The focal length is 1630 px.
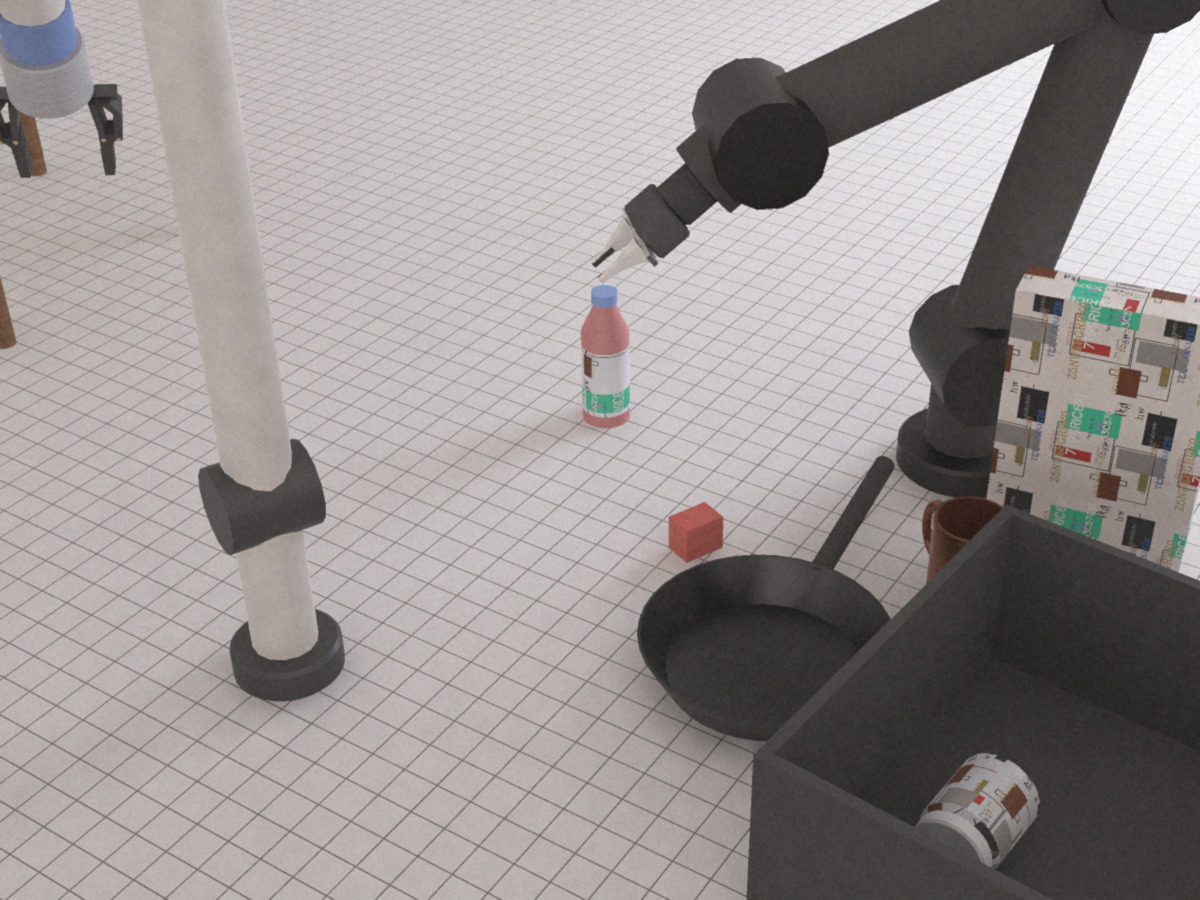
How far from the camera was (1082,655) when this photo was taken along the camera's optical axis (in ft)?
4.840

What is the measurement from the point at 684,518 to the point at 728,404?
0.292m

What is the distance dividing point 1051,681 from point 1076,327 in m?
0.336

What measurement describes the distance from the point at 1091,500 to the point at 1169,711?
0.897 feet

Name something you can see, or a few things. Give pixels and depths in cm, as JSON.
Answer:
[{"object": "bottle", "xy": [605, 361], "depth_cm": 184.3}, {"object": "pan", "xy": [761, 628], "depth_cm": 158.6}]

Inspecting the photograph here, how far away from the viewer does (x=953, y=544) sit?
5.064 ft

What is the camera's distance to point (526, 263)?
2.239 metres

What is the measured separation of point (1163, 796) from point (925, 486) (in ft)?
1.558

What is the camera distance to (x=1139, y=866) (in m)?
1.332

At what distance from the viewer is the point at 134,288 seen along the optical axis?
2199 mm

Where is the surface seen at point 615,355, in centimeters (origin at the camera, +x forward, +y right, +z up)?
(184.1, 1.7, 10.6)

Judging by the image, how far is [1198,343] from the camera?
1511 mm

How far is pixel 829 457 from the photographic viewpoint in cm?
183.6

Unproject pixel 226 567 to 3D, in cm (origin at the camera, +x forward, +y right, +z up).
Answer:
(168.8, -38.6, -12.1)

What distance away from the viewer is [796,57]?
2870mm

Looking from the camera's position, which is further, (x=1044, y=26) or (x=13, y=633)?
(x=13, y=633)

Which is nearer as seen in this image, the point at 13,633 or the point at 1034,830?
the point at 1034,830

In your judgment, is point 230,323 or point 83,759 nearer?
point 230,323
